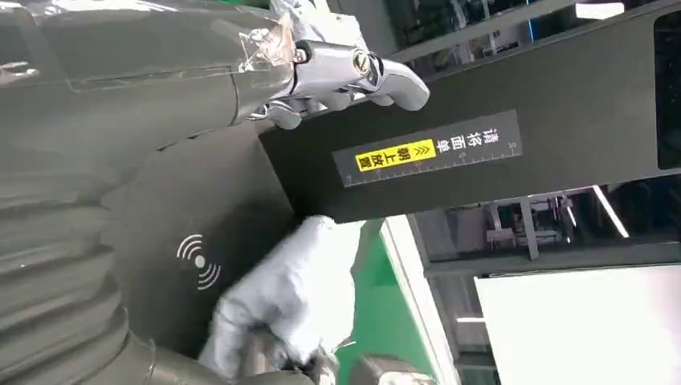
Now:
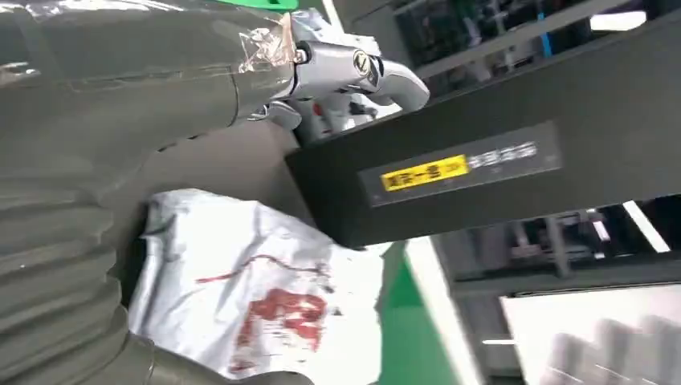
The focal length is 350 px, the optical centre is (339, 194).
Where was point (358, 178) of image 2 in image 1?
[332, 158]
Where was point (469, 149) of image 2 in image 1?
[437, 134]
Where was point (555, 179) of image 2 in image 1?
[517, 164]
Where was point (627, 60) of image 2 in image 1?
[586, 53]
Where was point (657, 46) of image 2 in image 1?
[612, 42]
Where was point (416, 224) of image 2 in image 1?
[387, 204]
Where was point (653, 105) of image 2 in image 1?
[606, 97]
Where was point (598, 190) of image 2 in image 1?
[555, 175]
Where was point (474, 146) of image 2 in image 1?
[442, 131]
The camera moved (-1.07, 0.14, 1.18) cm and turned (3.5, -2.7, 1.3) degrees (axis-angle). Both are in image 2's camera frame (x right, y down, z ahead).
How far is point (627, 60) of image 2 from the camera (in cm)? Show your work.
Same point in image 1: (586, 53)
Lens distortion: small
Corrected for the turn = (586, 53) rotated by (-3.5, 2.7, -1.3) degrees = (602, 67)
Parallax in x = 602 - 627 = -25 px
Pixels from centre = 602 - 339 = 263 px
Depth = (focal length * move right - pixels from centre * move ahead) / parallax = (350 * (-1.07) - 263 * 1.18) / (-25) = (-374.5 - 310.34) / (-25) = -684.84 / (-25) = 27.4 cm
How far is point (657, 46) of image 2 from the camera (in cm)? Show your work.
Same point in image 1: (612, 42)
Lens distortion: small
Corrected for the turn = (612, 42) rotated by (-3.5, 2.7, -1.3) degrees = (629, 55)
Parallax in x = 629 - 657 = -28 px
Pixels from centre = 629 - 339 = 290 px
Depth = (focal length * move right - pixels from centre * move ahead) / parallax = (350 * (-1.07) - 290 * 1.18) / (-28) = (-374.5 - 342.2) / (-28) = -716.7 / (-28) = 25.6 cm
